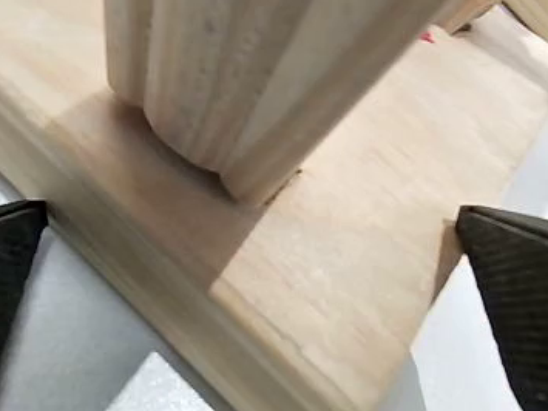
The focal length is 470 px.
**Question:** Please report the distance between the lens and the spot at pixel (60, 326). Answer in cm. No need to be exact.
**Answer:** Approx. 9 cm

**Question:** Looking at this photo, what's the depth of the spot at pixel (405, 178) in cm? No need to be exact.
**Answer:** Approx. 11 cm

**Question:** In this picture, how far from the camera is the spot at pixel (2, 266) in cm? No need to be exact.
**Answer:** Approx. 8 cm

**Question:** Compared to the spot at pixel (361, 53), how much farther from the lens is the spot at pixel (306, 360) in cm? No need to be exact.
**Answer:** Approx. 2 cm

